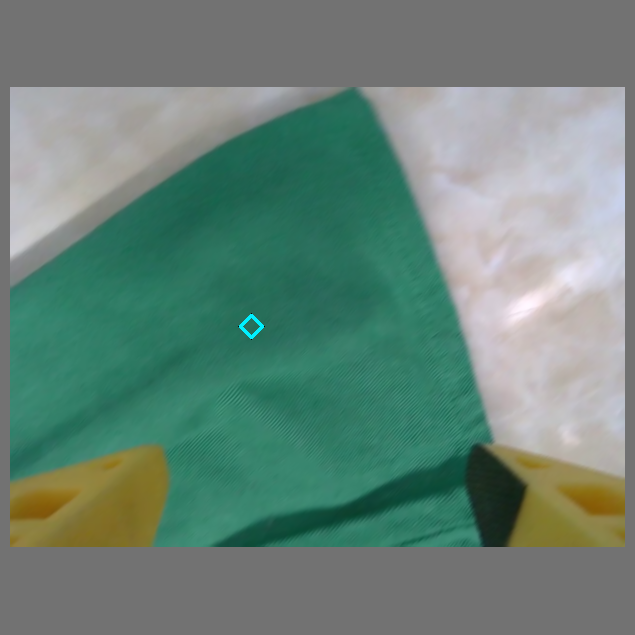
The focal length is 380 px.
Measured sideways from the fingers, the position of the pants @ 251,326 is 3.0 cm left.
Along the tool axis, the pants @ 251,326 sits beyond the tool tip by 8.4 cm.
